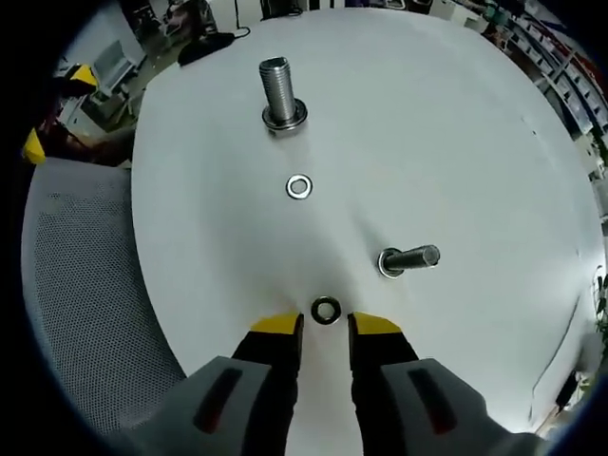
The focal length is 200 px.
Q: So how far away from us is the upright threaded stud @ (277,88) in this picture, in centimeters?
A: 10.8 cm
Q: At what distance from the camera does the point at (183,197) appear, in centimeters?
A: 14.5 cm
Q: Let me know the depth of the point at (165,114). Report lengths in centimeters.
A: 17.5 cm
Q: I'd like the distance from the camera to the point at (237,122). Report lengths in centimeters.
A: 16.1 cm
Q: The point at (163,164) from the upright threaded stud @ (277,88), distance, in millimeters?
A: 143 mm
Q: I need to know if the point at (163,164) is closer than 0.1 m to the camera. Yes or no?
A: no
